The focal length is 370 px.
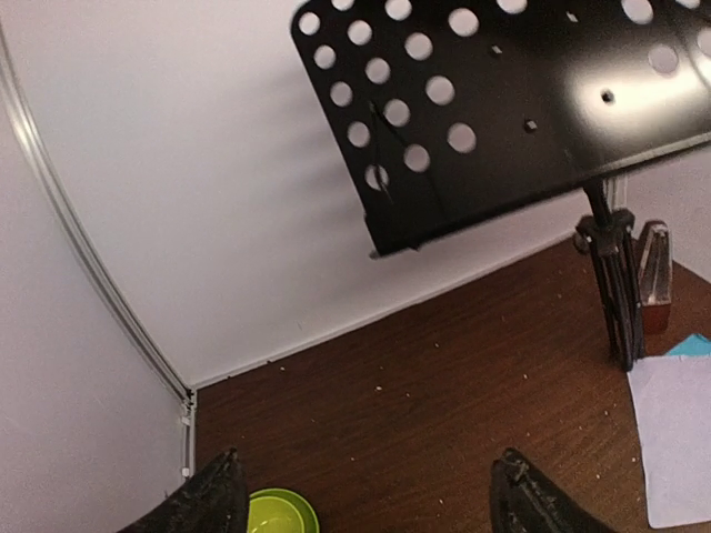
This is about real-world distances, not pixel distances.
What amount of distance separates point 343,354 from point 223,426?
276mm

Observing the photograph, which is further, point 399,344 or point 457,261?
point 457,261

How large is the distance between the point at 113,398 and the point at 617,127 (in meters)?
0.731

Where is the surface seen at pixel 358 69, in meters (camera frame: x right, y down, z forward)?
(-0.006, -0.187, 0.300)

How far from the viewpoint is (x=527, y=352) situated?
613mm

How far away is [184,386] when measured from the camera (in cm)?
74.8

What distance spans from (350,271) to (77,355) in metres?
0.528

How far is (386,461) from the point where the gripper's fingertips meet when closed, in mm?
475

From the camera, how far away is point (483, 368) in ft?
2.015

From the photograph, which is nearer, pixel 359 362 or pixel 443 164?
pixel 443 164

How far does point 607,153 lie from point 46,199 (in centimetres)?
76.4

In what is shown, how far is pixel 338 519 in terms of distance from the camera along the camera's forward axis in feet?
1.471

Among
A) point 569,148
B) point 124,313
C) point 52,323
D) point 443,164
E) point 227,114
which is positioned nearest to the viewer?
point 569,148

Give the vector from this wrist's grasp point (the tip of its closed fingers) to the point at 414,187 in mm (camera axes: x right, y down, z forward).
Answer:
(41, -130, 217)

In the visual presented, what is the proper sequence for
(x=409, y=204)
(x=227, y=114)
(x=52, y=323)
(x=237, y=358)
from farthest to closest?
(x=237, y=358) → (x=227, y=114) → (x=52, y=323) → (x=409, y=204)

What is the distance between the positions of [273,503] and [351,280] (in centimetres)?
45.3

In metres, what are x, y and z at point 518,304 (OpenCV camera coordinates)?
(0.312, 0.055, 0.717)

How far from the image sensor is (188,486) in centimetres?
6.8

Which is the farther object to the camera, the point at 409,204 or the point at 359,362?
the point at 359,362

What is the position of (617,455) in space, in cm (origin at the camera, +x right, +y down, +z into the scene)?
(35.4, 25.0, 40.3)

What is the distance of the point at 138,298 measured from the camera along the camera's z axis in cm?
63.8

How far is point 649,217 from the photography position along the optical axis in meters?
0.780

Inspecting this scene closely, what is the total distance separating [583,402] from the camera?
49.4 cm

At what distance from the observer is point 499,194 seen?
0.281m

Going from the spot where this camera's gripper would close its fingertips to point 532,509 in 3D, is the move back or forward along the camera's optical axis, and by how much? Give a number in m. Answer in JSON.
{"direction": "back", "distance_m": 0.027}

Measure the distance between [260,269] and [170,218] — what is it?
0.196 meters

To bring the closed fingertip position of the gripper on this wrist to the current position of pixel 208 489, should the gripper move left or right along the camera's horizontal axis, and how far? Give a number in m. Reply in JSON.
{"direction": "left", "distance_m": 0.036}
